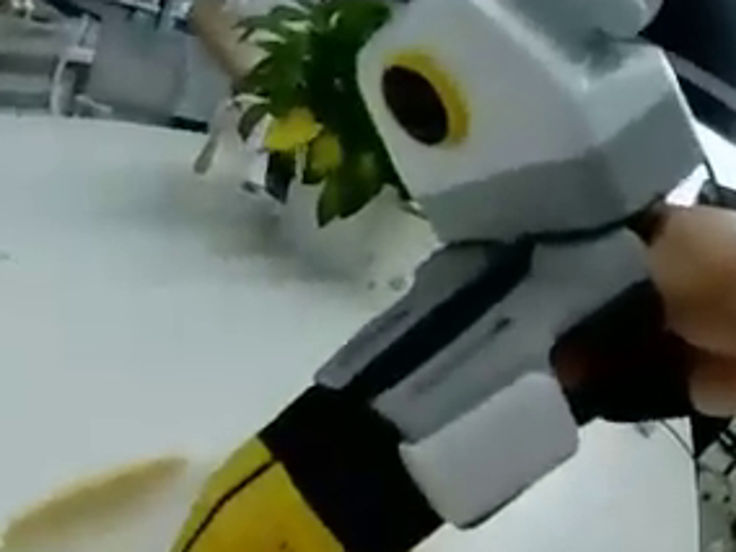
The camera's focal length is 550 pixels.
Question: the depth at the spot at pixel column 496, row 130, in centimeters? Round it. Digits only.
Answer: 12

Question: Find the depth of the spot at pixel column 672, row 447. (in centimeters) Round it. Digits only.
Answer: 73

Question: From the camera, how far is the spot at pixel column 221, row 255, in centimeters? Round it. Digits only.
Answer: 56

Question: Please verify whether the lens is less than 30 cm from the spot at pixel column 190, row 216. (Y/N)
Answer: N

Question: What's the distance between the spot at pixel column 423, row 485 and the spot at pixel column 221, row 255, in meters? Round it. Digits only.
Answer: 0.50

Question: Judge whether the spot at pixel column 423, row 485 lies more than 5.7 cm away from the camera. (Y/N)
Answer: Y

